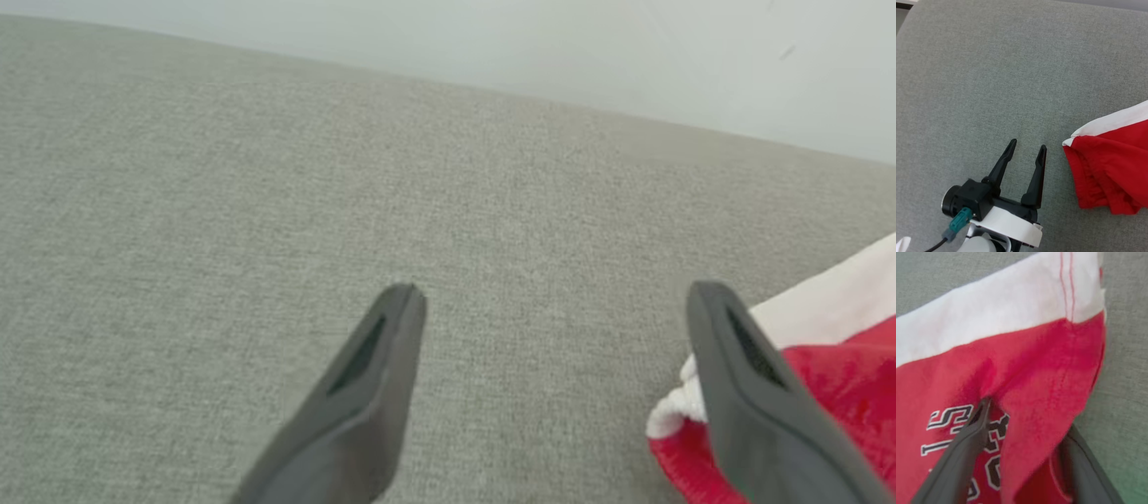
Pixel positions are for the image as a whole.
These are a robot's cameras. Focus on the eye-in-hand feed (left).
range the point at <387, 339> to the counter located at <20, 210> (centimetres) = 20
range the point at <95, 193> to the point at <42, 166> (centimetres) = 3
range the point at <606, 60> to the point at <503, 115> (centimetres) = 25
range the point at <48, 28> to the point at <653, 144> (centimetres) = 33
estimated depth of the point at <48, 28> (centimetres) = 37
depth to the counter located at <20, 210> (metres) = 0.24
